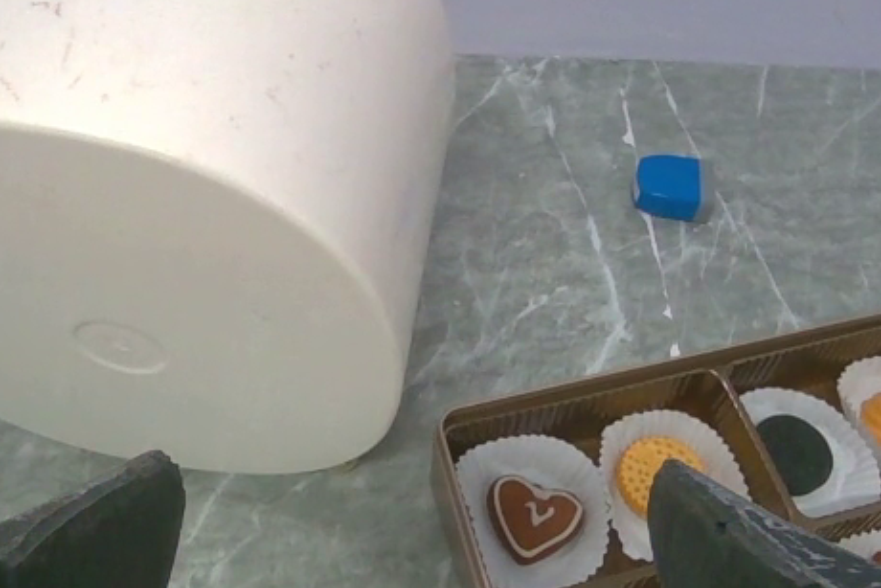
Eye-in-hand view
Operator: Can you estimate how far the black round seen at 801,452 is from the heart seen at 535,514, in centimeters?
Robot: ~15.7 centimeters.
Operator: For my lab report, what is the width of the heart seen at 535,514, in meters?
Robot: ~0.042 meters.
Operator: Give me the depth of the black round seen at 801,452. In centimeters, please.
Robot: ~45.8 centimeters.
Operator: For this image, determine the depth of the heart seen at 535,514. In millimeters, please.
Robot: ~428 millimeters.
